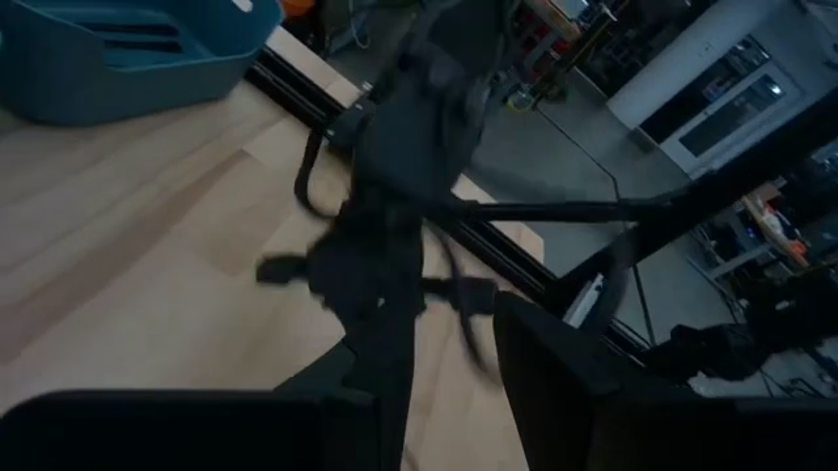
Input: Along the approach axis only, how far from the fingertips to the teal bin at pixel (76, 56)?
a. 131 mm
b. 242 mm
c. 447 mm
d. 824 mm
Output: b
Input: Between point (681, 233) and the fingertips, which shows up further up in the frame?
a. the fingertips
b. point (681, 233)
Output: b
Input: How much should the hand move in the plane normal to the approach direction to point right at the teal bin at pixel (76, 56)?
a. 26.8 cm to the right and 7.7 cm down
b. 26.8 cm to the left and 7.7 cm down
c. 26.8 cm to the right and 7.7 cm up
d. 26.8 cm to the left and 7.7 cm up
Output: d
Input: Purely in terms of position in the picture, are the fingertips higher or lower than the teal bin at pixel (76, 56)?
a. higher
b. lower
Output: b
